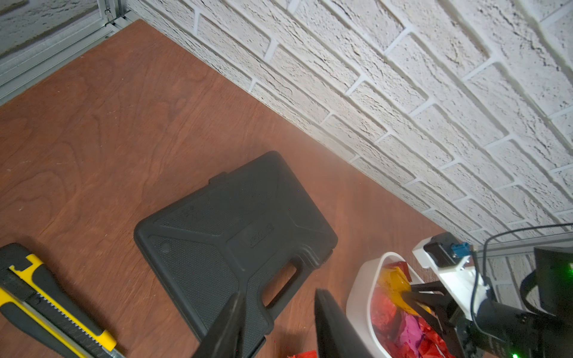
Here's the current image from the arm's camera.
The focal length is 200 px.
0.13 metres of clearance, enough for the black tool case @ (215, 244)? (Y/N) N.
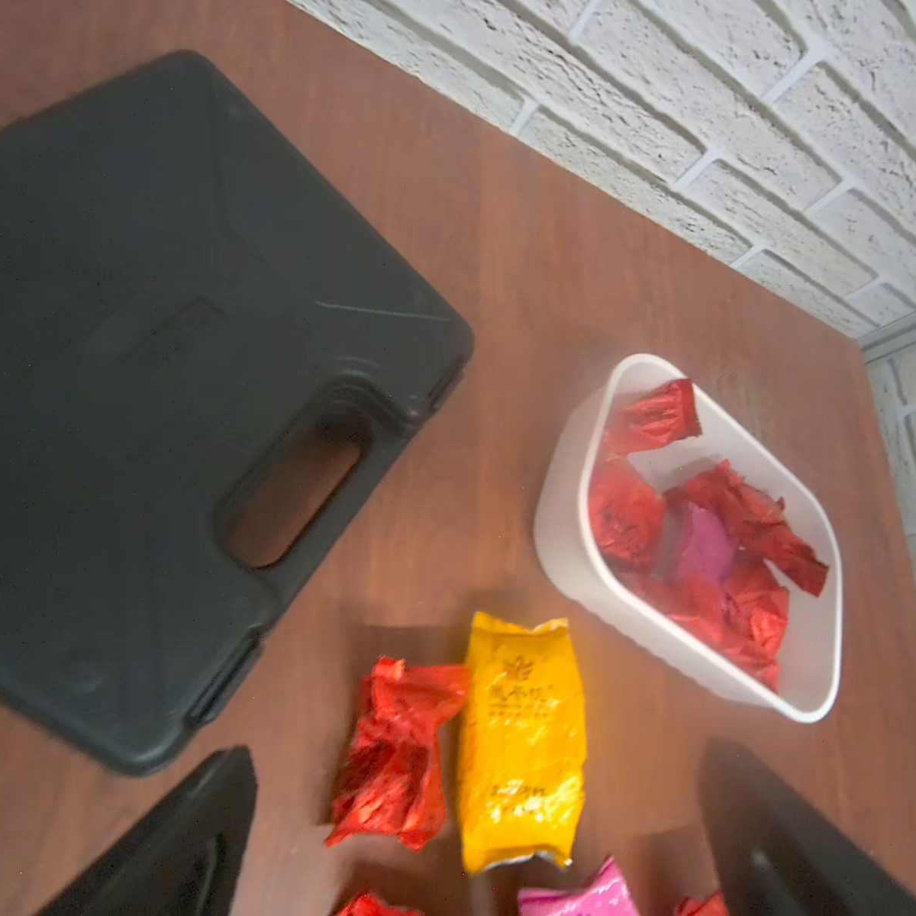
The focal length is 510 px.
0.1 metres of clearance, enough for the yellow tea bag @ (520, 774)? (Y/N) Y.
